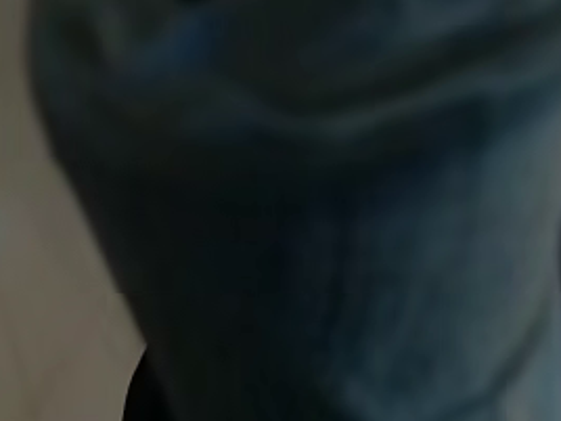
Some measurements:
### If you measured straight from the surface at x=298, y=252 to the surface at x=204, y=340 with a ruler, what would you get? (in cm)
about 1.3 cm

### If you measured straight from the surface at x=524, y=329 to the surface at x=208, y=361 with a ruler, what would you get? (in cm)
about 2.5 cm

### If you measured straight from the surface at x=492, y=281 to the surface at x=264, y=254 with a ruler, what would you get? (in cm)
about 1.7 cm

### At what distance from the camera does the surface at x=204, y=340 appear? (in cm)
about 6.9 cm

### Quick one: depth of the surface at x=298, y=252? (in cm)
about 6.2 cm

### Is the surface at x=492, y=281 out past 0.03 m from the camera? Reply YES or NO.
YES

